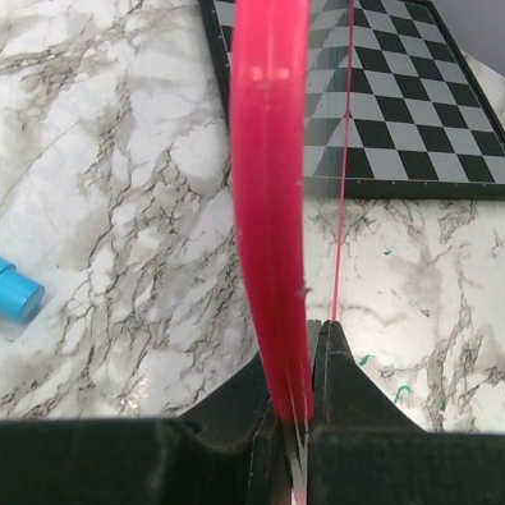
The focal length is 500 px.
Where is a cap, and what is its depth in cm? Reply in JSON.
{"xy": [13, 297], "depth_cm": 27.8}
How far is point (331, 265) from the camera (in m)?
0.400
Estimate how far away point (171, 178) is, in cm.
38.5
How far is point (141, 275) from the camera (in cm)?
33.7
